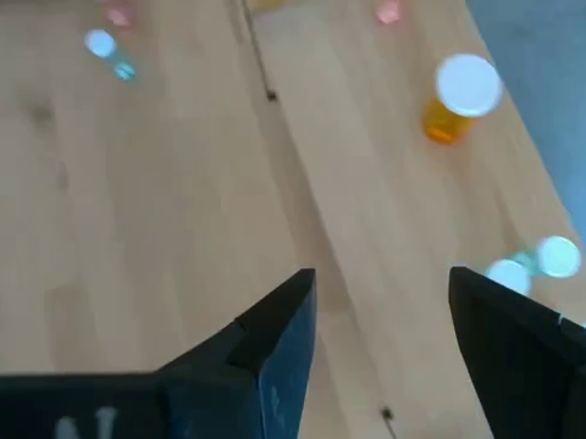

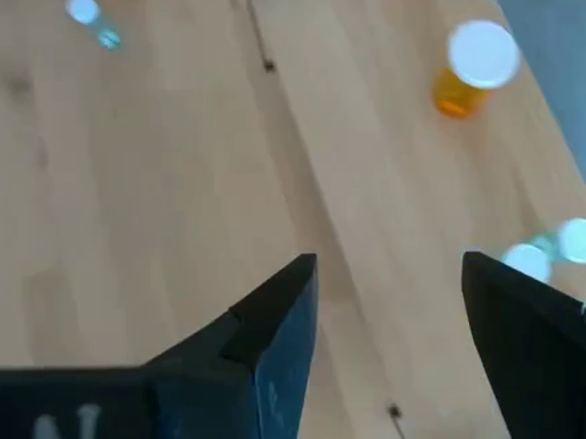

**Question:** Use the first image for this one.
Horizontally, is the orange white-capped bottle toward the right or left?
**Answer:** Right.

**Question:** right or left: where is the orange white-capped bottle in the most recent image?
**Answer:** Right.

